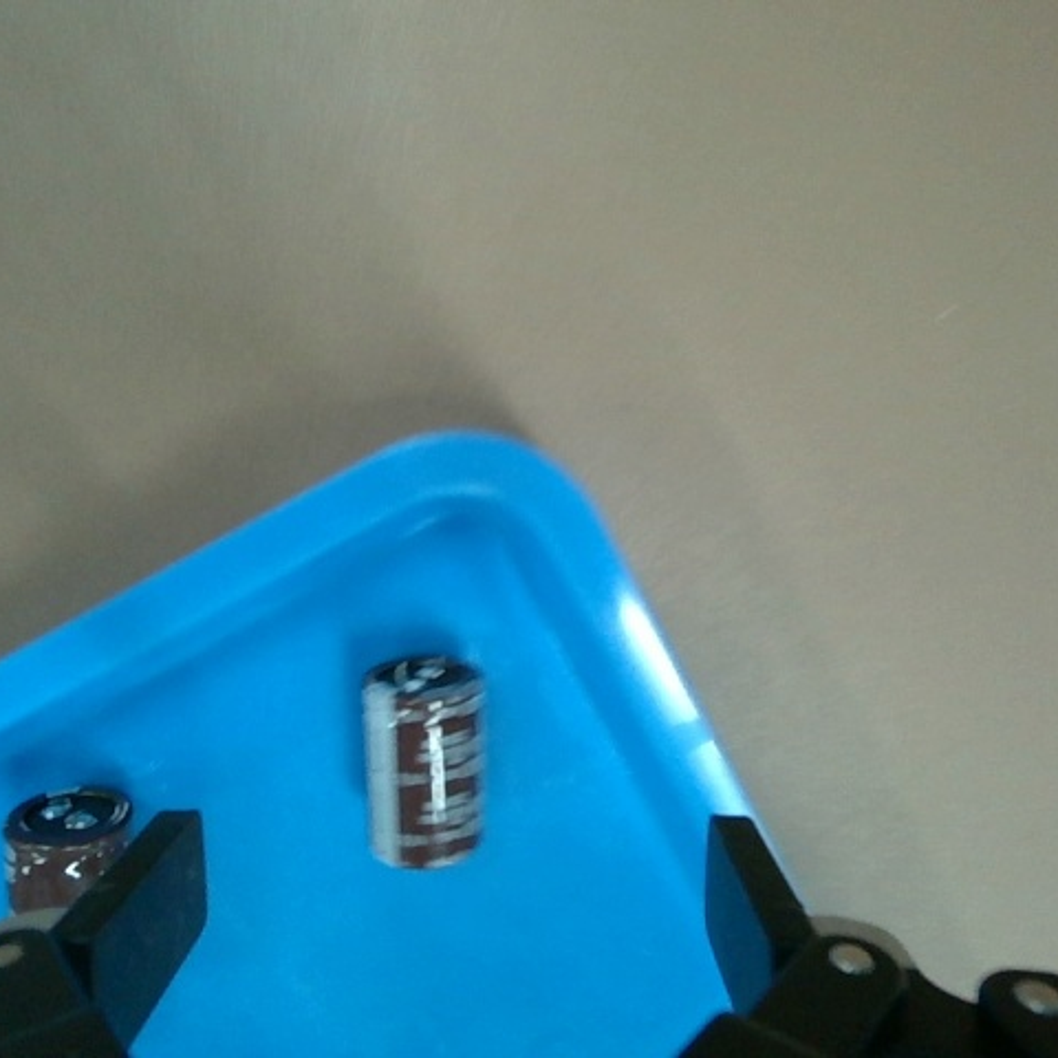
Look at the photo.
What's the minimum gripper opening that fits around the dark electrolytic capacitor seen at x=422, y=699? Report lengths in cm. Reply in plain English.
roughly 3 centimeters
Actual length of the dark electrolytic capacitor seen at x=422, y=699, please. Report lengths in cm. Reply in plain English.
Looks like 5 centimeters.
